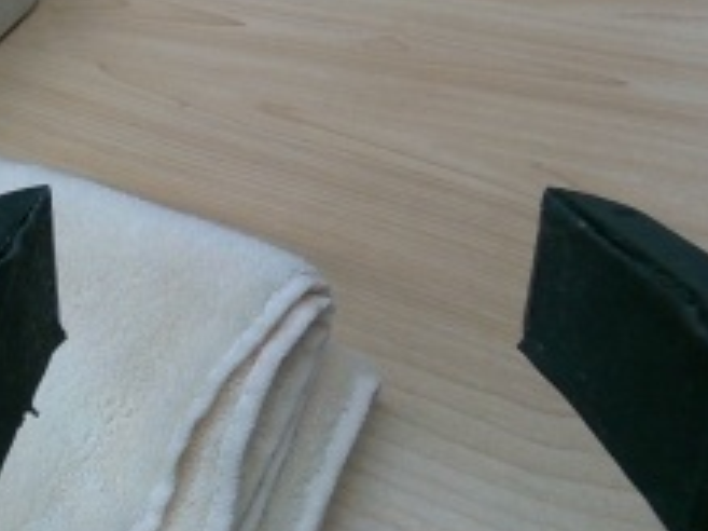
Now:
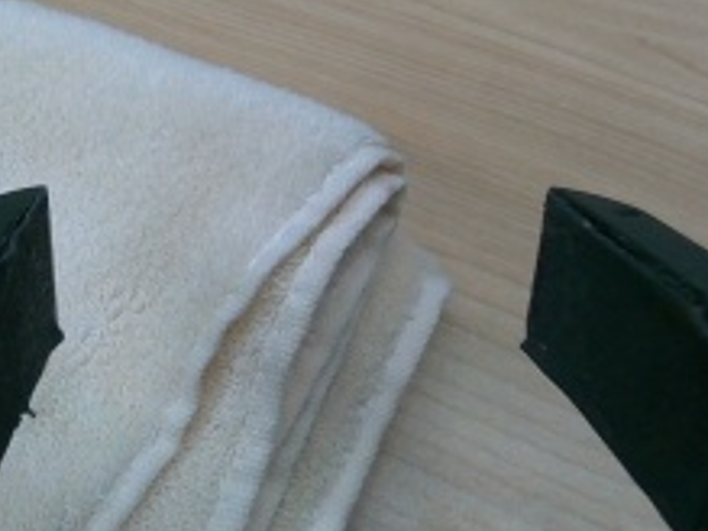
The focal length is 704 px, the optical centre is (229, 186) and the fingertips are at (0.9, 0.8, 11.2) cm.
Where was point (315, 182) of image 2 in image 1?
[259, 307]
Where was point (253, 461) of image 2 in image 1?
[219, 530]
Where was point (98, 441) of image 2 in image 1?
[98, 521]
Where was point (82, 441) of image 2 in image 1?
[86, 522]
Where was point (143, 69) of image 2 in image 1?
[126, 220]
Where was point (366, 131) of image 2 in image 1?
[298, 263]
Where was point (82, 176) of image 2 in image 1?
[80, 308]
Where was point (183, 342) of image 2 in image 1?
[162, 438]
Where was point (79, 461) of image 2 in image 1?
out of view
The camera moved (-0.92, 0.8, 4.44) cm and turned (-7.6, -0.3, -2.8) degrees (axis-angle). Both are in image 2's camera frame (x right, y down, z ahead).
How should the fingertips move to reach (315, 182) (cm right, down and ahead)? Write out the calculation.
Same point in image 1: (259, 307)
Lens distortion: small
With the camera's turn undone = (259, 307) rotated by (7.6, 0.3, 2.8) degrees = (259, 214)
Parallax in x = 259 - 315 = -56 px
Pixels from centre = 259 - 229 = 30 px
Depth = (focal length × move right - pixels from centre × move ahead) / parallax = (704 × (-0.92) - 30 × 4.44) / (-56) = (-647.68 - 133.2) / (-56) = -780.88 / (-56) = 13.9 cm
Right of the camera = (x - centre x) × depth / focal length = (315 - 229) × 13.9 / 704 = 1.7 cm
Down from the camera = (y - centre y) × depth / focal length = (182 - 186) × 13.9 / 704 = -0.1 cm
Offset = (right, down, depth) - fingertips = (1.7, -0.1, 13.9) - (0.9, 0.8, 11.2) = (0.8, -0.9, 2.7) cm
Between the fingers? no
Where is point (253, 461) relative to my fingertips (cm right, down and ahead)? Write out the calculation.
Same point in image 1: (219, 530)
Lens distortion: small
With the camera's turn undone = (219, 530) rotated by (7.6, 0.3, 2.8) degrees = (209, 420)
Parallax in x = 209 - 253 = -44 px
Pixels from centre = 209 - 229 = -20 px
Depth = (focal length × move right - pixels from centre × move ahead) / parallax = (704 × (-0.92) - (-20) × 4.44) / (-44) = (-647.68 - (-88.8)) / (-44) = -558.88 / (-44) = 12.7 cm
Right of the camera = (x - centre x) × depth / focal length = (253 - 229) × 12.7 / 704 = 0.4 cm
Down from the camera = (y - centre y) × depth / focal length = (461 - 186) × 12.7 / 704 = 5.0 cm
Offset = (right, down, depth) - fingertips = (0.4, 5.0, 12.7) - (0.9, 0.8, 11.2) = (-0.5, 4.2, 1.5) cm
Between the fingers? no
